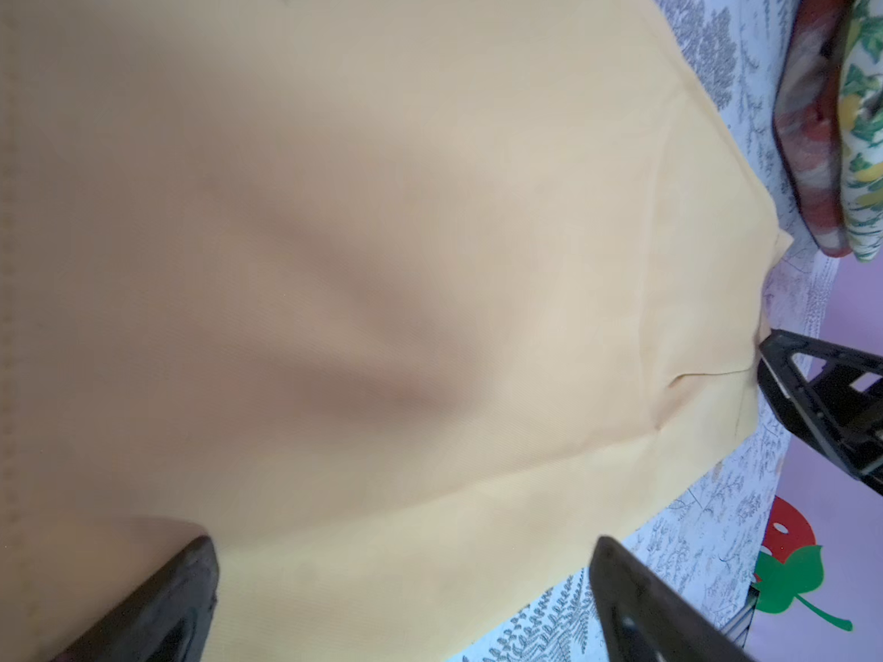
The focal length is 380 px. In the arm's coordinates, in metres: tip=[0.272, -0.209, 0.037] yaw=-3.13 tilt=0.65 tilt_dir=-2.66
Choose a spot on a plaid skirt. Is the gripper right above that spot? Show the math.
Plaid skirt: pixel (808, 129)
Spot straight below the gripper: (356, 509)
Gap right in the image ≈ 0.325 m
Gap up in the image ≈ 0.146 m
Image right, in the arm's axes = (cos(yaw), sin(yaw)) = (cos(-3.13), sin(-3.13)) = (-1.000, -0.012)
Image up, in the arm's axes = (-sin(yaw), cos(yaw)) = (0.012, -1.000)
Move = gap right · image right + gap up · image up = 0.325 · (-1.000, -0.012) + 0.146 · (0.012, -1.000) = (-0.323, -0.150) m
Target = tip + move = (0.272, -0.209) + (-0.323, -0.150) = (-0.051, -0.359) m
Length of the move = √((-0.323)² + (-0.150)²) = 0.356 m
Lined up (within 0.02 m)? 0.356 ≥ 0.02, so no
